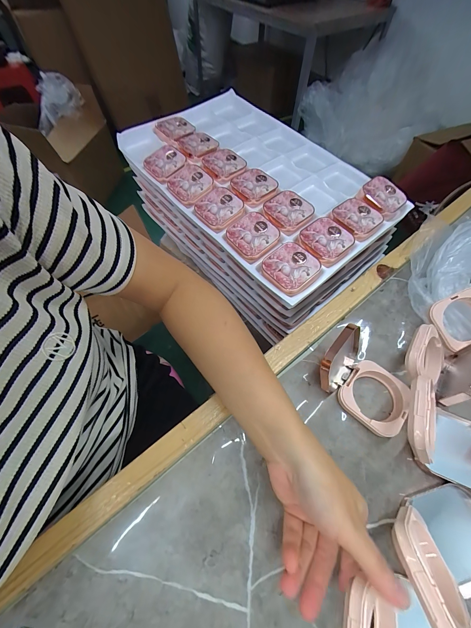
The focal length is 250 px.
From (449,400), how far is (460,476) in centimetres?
8.4

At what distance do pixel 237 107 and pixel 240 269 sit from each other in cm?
51.1

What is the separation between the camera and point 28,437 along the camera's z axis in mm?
205

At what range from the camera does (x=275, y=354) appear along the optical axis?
0.34m

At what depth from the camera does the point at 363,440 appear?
306 mm

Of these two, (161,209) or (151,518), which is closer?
(151,518)

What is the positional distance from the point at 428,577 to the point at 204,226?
492 mm

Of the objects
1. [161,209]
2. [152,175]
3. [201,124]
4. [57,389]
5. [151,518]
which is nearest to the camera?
[57,389]

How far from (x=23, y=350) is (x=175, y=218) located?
18.18 inches

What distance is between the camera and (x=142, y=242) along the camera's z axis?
278 mm

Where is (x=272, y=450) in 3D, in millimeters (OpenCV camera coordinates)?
(33, 122, 224)

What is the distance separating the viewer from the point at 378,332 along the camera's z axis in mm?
378

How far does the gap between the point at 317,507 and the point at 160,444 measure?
0.17 m

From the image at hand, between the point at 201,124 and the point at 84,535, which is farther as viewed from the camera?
the point at 201,124

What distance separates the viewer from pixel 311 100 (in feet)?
5.16

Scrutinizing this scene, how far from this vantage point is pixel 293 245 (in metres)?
0.41

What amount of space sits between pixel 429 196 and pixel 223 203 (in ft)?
3.49

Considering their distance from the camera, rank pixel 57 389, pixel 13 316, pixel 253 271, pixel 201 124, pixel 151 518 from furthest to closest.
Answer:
1. pixel 201 124
2. pixel 253 271
3. pixel 151 518
4. pixel 57 389
5. pixel 13 316

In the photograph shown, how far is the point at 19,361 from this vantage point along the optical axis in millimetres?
194

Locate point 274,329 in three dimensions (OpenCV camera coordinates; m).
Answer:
(0.082, 0.032, 0.521)

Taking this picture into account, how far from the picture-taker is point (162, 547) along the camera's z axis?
0.833 ft

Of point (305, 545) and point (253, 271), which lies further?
point (253, 271)

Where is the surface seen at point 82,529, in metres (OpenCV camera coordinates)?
(-0.147, 0.208, 0.243)
